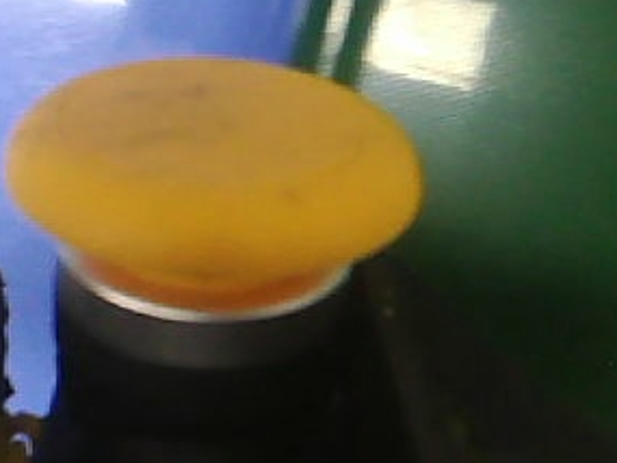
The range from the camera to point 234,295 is 10.0cm.
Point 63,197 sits 9.8cm from the camera.
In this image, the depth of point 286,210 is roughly 9.7cm.
